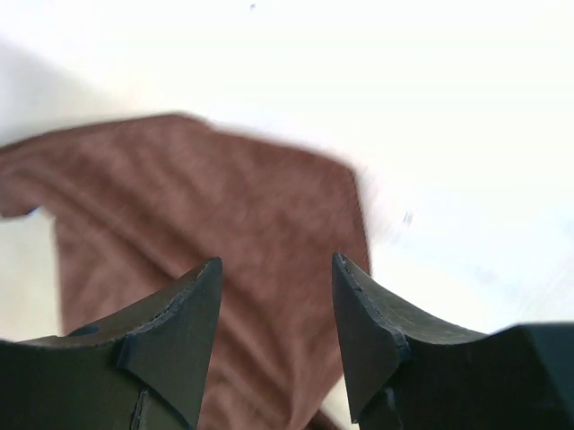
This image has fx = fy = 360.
**Is the towel at (216,233) in excess of 5 inches from the lens? Yes or no?**
Yes.

**What distance is there between the towel at (216,233) and point (145,313)?**
Somewhere around 6.0 inches.

**Which lies at a shorter distance from the camera: point (201,167) or point (471,34)?**
The nearer one is point (471,34).

